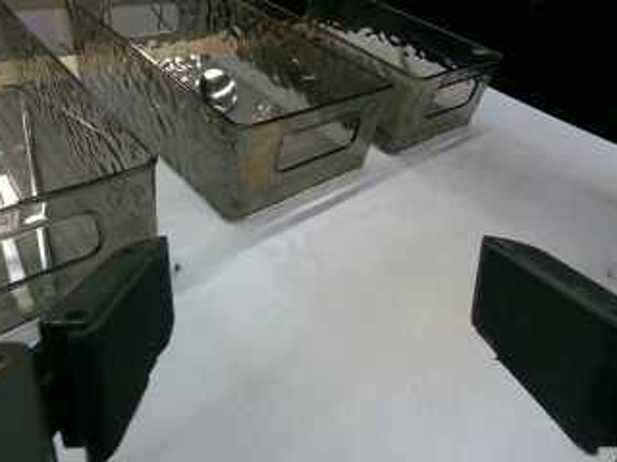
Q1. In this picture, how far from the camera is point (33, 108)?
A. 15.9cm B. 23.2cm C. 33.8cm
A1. C

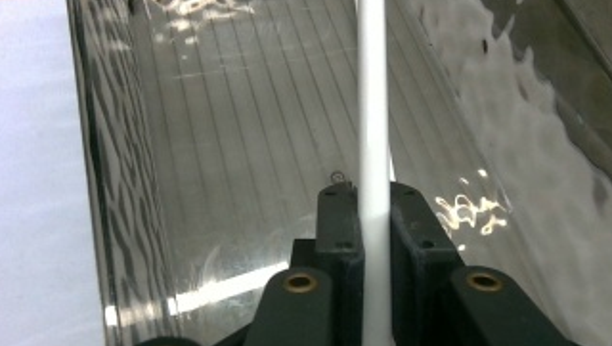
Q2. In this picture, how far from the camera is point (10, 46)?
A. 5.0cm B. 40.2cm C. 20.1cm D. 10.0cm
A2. C

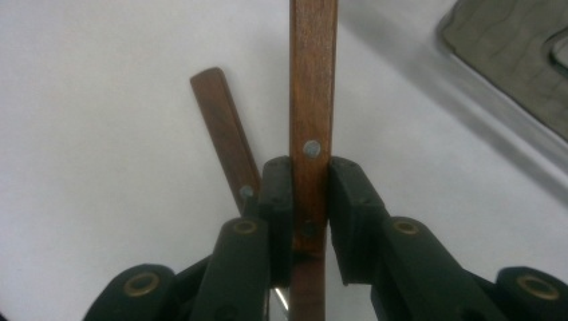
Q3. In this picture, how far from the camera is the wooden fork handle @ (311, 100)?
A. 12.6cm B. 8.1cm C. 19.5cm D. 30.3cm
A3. B

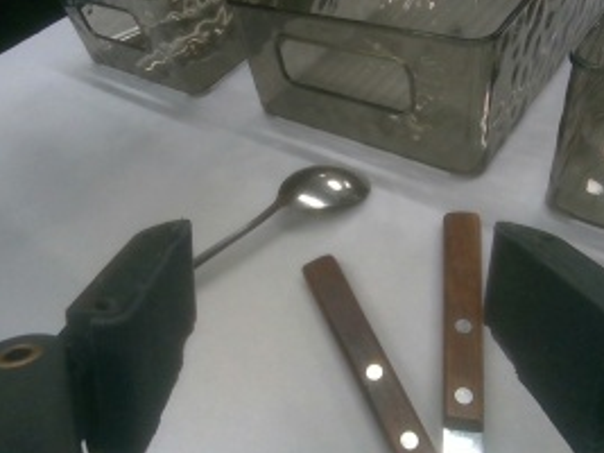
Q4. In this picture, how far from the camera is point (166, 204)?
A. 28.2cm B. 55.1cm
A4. A

